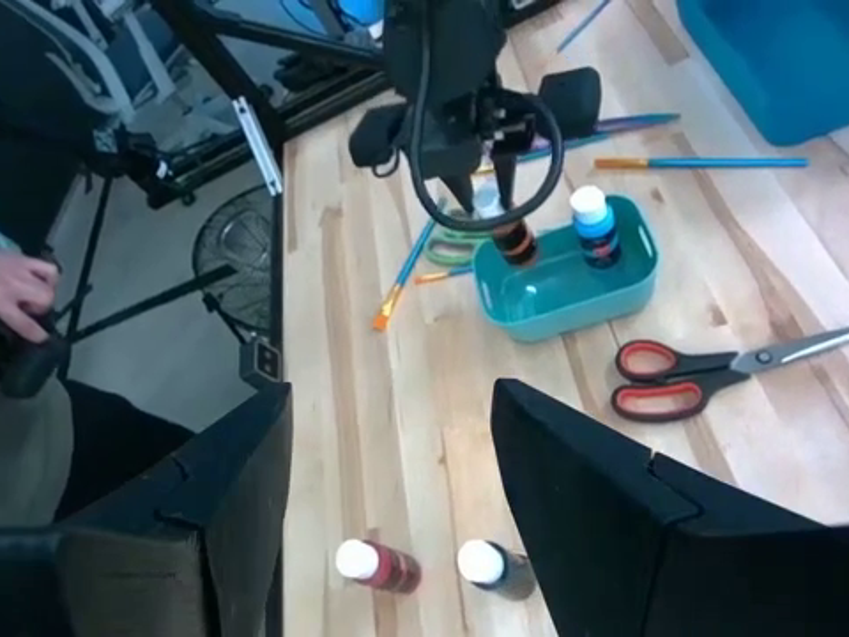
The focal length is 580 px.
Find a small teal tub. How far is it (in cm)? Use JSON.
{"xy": [547, 291], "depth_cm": 57.2}
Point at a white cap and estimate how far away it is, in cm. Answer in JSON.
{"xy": [480, 558], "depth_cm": 39.3}
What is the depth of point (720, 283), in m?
0.50
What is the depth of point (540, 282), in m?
0.58
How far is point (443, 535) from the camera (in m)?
0.51
